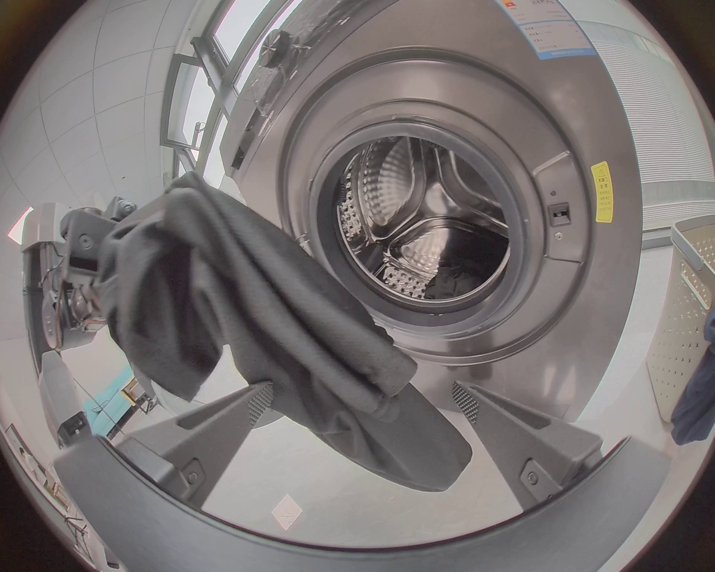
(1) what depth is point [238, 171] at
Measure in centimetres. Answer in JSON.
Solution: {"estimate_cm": 32.5}
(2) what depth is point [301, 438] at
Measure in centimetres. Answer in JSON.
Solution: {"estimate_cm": 54.5}
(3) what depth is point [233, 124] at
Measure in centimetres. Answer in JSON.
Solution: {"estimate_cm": 25.2}
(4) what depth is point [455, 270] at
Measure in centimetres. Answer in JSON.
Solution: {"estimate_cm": 42.2}
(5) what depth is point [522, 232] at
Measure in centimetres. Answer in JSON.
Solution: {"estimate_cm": 15.1}
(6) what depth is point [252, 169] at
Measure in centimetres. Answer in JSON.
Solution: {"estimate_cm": 30.3}
